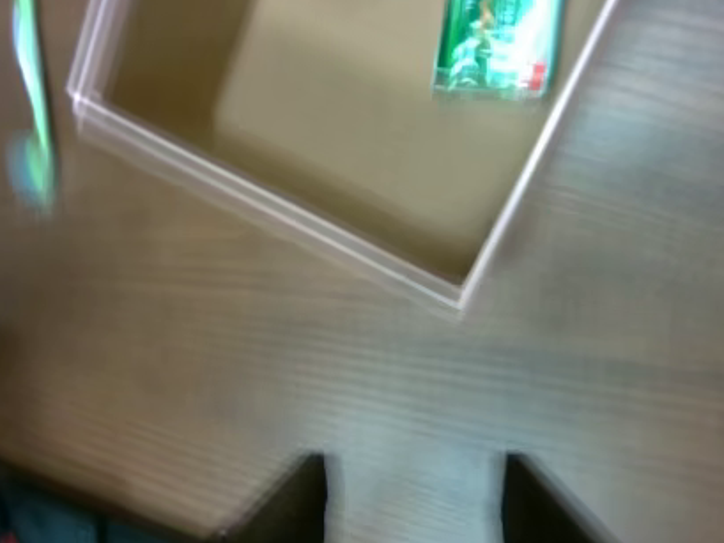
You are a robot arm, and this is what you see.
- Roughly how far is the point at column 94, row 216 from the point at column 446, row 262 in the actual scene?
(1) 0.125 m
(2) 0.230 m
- 2
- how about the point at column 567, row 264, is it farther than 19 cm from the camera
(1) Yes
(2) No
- 1
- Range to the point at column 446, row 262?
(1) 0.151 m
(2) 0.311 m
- 2
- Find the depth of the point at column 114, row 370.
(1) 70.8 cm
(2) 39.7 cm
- 2
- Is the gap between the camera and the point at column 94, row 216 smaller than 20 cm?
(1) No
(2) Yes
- 1
